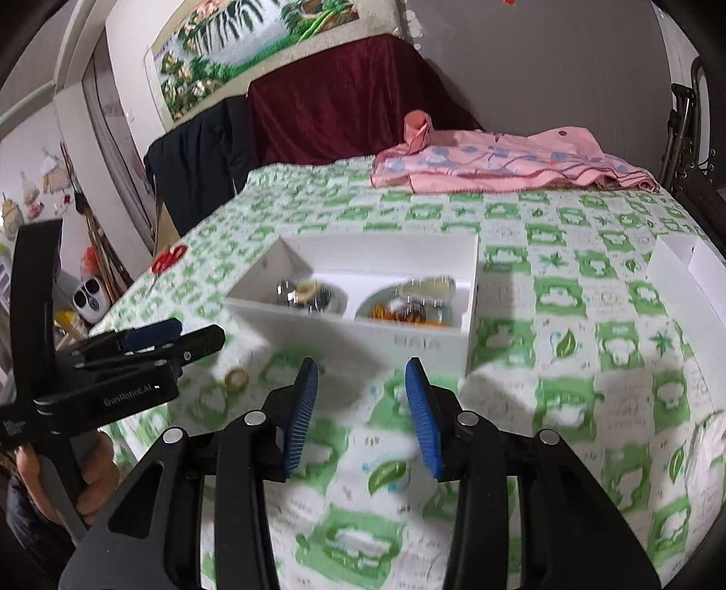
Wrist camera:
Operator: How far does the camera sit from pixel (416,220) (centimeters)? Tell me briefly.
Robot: Roughly 31.2 cm from the viewpoint.
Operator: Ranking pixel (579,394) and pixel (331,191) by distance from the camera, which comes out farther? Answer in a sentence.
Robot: Pixel (331,191) is the more distant one.
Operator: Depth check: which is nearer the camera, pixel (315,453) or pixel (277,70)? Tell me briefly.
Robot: pixel (315,453)
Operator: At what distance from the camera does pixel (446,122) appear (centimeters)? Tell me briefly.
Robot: Roughly 57.4 cm.
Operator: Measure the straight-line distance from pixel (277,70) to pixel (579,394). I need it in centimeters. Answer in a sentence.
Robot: It comes to 78.2 cm.
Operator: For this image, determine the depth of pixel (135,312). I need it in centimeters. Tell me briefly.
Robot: Roughly 32.8 cm from the viewpoint.
